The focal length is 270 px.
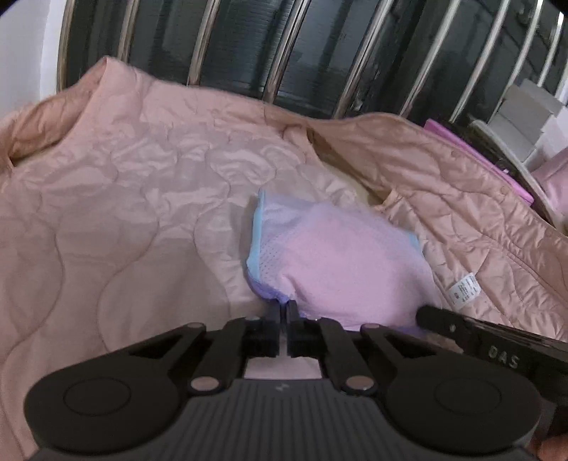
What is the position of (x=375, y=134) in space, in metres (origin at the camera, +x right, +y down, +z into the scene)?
(0.116, -0.135, 0.300)

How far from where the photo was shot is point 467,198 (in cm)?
30.4

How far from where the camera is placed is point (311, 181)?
310mm

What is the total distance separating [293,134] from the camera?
380mm

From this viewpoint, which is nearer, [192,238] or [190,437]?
[190,437]

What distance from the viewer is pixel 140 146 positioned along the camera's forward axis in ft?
0.842

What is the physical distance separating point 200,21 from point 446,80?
1.594 feet

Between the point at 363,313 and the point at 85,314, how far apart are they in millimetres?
177

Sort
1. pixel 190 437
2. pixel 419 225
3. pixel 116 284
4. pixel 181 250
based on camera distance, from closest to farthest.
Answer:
pixel 190 437
pixel 116 284
pixel 181 250
pixel 419 225

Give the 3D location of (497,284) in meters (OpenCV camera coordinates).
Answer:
(0.281, 0.055, 0.262)

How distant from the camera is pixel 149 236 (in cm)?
17.7

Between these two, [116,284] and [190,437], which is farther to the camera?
[116,284]

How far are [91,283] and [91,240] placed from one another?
3.9 centimetres

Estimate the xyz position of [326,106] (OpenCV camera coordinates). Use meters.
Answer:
(0.078, -0.247, 0.438)

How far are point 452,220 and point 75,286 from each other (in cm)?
41.8

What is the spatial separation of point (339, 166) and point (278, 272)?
248 millimetres

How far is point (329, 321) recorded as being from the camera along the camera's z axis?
102mm

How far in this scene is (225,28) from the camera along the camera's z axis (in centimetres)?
31.1

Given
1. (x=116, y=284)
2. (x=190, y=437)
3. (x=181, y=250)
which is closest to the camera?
(x=190, y=437)

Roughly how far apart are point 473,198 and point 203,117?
0.402 metres

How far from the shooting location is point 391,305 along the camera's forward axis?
181 mm

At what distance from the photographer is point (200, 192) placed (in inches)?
9.08

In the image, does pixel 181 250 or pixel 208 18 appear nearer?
pixel 181 250
